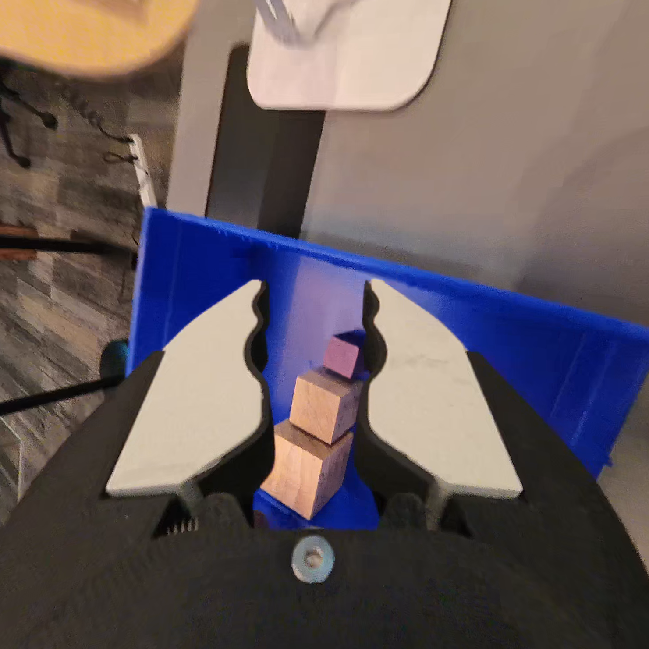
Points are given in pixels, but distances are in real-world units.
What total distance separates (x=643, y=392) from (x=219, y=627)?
9.68 inches

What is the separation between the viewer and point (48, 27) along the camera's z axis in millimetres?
120

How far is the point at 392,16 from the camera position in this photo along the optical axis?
0.239 metres

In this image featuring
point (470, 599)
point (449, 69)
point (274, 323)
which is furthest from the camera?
point (274, 323)

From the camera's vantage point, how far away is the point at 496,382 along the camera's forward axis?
0.084 m

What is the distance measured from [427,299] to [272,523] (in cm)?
19.8

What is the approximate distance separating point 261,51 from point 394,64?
128mm

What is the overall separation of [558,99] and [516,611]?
255mm

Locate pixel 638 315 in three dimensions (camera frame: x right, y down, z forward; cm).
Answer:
(17.2, -0.6, 19.8)

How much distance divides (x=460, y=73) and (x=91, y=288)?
205.4cm

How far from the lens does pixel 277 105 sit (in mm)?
294

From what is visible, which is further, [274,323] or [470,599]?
[274,323]

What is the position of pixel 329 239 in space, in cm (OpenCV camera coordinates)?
(0.4, -7.1, 28.8)

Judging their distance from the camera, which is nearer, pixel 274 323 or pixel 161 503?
pixel 161 503

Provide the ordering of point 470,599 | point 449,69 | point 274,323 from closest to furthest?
point 470,599
point 449,69
point 274,323

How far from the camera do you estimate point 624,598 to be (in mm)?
51

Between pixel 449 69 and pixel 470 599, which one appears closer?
pixel 470 599

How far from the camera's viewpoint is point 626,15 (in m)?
0.185

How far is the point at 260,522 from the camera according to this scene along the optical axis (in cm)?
26.2

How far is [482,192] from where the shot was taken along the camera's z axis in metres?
0.229

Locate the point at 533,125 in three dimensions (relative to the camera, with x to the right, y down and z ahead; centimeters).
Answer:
(12.5, -12.0, 21.1)

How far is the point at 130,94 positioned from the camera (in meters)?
1.501

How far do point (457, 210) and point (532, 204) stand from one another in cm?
4.3
